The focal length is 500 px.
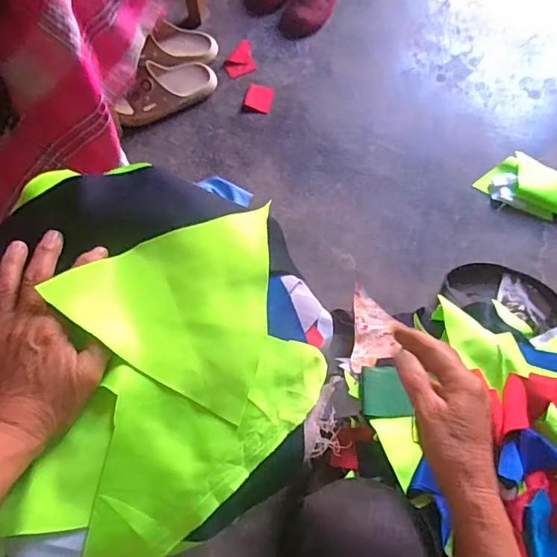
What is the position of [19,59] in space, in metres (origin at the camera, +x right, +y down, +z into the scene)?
(-0.281, -0.237, 0.545)

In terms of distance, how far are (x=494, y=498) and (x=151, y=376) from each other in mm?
264

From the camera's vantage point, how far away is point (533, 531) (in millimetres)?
626

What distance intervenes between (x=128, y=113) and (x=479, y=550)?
0.873 metres

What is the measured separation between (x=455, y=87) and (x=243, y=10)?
1.571ft

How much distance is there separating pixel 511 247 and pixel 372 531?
71.6 centimetres

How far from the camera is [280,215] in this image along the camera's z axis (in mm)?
917

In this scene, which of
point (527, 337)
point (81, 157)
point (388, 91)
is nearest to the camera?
point (81, 157)

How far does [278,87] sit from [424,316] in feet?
1.808

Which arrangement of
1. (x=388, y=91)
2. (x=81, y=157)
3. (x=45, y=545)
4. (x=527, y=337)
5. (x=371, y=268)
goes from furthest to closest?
(x=388, y=91) > (x=371, y=268) > (x=527, y=337) > (x=81, y=157) > (x=45, y=545)

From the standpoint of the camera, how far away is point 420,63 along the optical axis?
3.483 ft

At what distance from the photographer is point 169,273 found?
407mm

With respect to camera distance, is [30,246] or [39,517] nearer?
[39,517]

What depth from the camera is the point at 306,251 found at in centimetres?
90.0

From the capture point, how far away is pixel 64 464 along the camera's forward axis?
36.3cm

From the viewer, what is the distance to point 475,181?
97.2cm

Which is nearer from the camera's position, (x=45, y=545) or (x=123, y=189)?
(x=45, y=545)

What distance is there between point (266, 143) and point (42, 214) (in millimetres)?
624

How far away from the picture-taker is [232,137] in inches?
38.55

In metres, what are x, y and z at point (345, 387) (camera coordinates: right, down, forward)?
(0.097, 0.159, 0.731)

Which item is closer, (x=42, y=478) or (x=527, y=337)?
(x=42, y=478)

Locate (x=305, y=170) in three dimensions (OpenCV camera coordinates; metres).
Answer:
(0.051, -0.208, 0.970)

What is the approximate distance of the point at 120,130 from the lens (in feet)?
3.092
